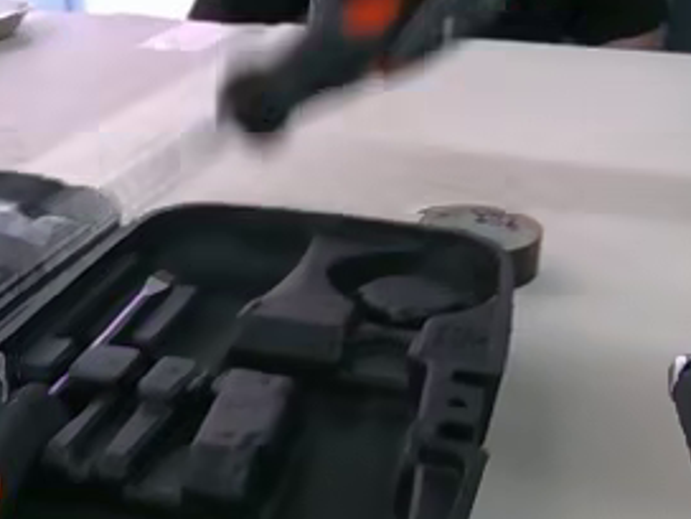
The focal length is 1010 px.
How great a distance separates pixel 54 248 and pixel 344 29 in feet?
0.41

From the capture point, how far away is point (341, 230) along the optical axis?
37.4 cm

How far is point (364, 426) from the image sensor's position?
0.918ft

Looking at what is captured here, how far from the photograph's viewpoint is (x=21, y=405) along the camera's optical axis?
252mm

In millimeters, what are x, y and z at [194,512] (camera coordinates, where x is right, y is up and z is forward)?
(-37, -61, 236)

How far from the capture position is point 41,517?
238 millimetres

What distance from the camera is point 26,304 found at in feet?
1.00

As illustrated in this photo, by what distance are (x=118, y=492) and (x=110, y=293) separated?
0.334 ft

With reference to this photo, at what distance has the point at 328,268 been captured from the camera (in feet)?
1.12

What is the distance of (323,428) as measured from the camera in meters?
0.28

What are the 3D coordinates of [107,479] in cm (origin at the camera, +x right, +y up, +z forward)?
(-5.8, -5.4, 23.9)

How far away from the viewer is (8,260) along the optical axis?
0.34 m

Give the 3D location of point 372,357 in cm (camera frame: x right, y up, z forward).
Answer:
(0.7, -3.0, 30.2)

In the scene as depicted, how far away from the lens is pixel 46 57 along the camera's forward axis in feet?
2.51
